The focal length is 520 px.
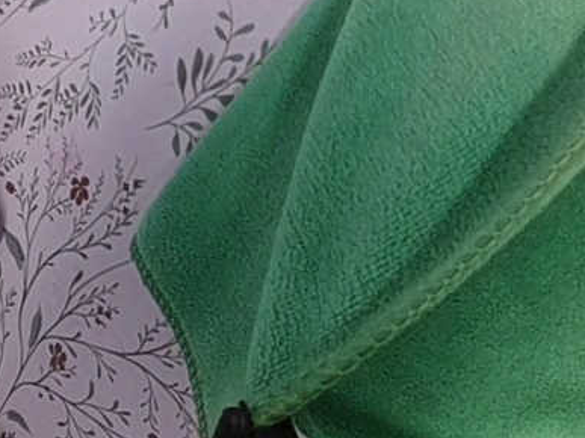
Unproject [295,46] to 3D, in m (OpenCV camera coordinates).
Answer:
(0.001, -0.056, 0.160)

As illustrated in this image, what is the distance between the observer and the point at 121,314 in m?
0.22

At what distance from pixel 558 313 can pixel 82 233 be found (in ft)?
0.65

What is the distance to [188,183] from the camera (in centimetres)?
17.6

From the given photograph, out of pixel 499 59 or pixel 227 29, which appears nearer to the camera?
pixel 499 59

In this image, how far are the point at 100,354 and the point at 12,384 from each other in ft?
0.31

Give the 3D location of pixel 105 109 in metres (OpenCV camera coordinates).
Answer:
(-0.084, -0.048, 0.216)

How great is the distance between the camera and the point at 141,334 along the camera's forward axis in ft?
0.70

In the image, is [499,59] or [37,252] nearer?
[499,59]

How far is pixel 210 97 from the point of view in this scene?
7.41 inches

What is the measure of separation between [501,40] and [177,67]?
12.7 centimetres

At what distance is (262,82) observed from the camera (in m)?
0.17

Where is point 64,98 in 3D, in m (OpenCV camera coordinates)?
(-0.111, -0.058, 0.230)

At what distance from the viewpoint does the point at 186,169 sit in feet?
0.59

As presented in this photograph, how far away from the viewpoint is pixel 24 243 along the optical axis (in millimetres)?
250

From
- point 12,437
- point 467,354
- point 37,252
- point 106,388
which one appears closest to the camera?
point 467,354

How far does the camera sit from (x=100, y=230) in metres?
0.22

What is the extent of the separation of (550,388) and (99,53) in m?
0.22

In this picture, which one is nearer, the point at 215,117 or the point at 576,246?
the point at 576,246

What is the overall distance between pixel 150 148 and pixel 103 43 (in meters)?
0.06

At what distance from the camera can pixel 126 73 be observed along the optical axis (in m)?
0.21

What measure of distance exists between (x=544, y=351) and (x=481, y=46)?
0.09m

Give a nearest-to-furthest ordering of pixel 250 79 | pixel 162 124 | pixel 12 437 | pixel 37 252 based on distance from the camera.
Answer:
pixel 250 79 → pixel 162 124 → pixel 37 252 → pixel 12 437
